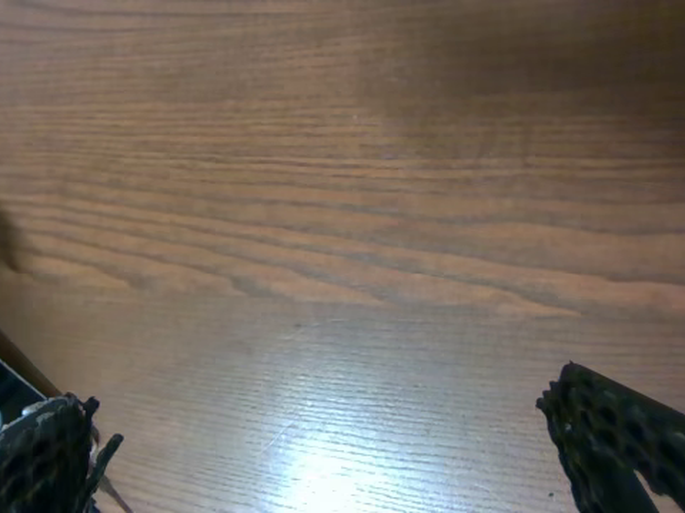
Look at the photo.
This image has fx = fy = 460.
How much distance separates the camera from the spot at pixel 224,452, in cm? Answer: Approx. 30.5 centimetres.
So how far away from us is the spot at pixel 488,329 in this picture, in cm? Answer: Approx. 27.7 centimetres.
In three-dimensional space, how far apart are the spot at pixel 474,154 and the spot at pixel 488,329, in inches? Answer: Approx. 4.1 inches.
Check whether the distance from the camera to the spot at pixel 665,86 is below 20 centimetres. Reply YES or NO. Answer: NO.
